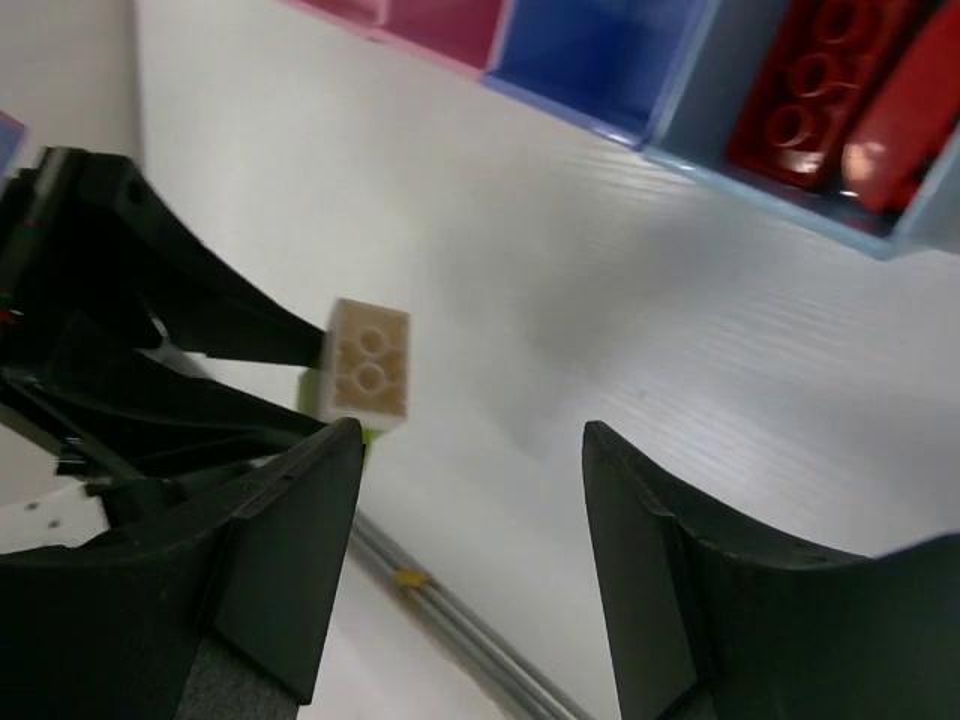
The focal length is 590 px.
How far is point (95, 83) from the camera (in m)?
0.644
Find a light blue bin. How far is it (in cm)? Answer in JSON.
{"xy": [705, 105], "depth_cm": 18.4}
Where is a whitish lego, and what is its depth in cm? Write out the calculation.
Position in the image: (368, 360)
Edge pixels: (321, 363), (406, 367)
Apparent span = √((406 - 321)² + (367 - 363)²) = 85 px
Actual span ≈ 3.4 cm
Depth = focal length × actual span / apparent span = 590 × 3.4 / 85 = 23.6 cm
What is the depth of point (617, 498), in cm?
10.6
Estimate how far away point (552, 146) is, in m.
0.289
